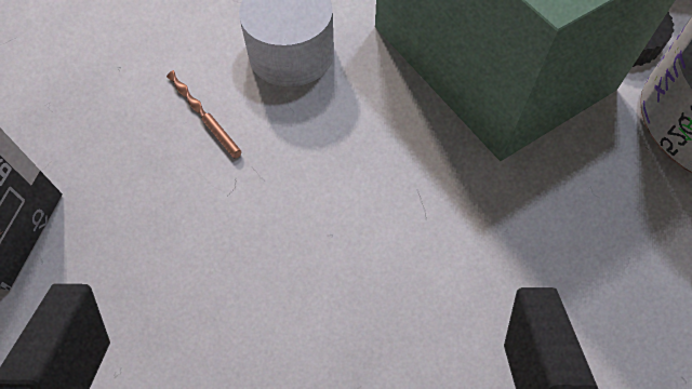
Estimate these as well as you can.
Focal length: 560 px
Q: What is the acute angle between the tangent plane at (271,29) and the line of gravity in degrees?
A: roughly 90 degrees
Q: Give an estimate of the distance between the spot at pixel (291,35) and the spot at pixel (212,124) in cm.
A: roughly 5.3 cm
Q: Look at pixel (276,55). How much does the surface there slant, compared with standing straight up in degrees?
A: roughly 0 degrees
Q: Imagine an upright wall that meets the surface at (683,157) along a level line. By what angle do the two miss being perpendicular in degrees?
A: roughly 90 degrees
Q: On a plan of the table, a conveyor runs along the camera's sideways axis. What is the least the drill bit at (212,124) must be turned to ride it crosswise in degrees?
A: roughly 38 degrees
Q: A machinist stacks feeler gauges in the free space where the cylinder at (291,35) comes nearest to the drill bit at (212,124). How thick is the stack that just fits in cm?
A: roughly 3.0 cm
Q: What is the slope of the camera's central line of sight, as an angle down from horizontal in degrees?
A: roughly 61 degrees
